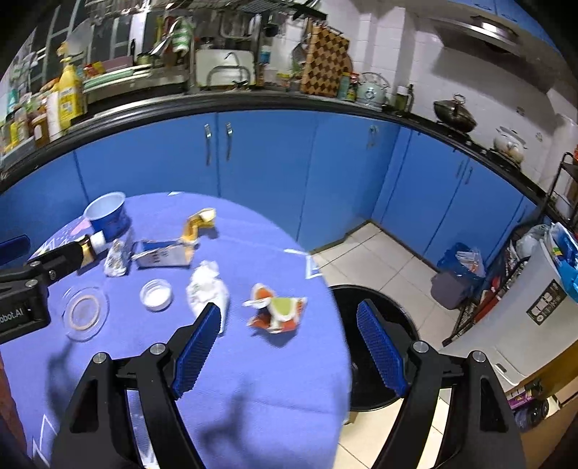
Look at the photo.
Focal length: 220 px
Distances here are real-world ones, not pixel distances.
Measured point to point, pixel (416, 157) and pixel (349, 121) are 0.58 meters apart.
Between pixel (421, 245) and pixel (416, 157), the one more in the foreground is pixel (416, 157).
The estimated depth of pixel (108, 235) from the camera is 0.29 meters.
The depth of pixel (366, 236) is 1.42 meters.
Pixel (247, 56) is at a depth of 0.78 meters.
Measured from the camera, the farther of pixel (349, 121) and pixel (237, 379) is pixel (349, 121).
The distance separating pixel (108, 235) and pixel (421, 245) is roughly 1.51 meters.
